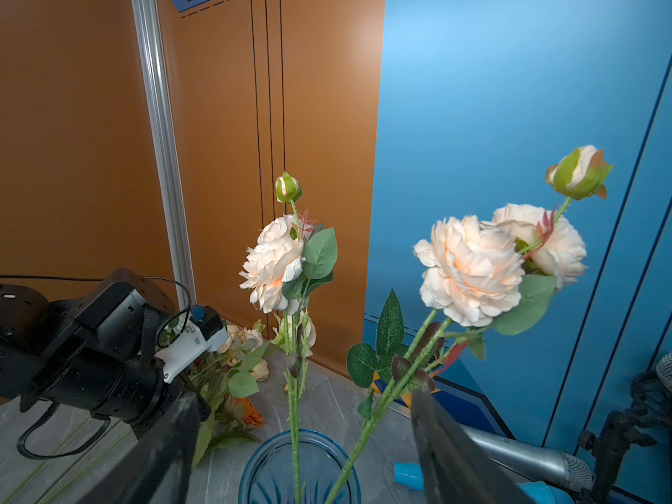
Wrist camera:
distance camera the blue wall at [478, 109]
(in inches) 16.8
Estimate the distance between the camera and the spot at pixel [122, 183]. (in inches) 26.8
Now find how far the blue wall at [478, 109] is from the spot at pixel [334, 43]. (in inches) 10.3
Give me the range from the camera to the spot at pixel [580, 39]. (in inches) 14.3
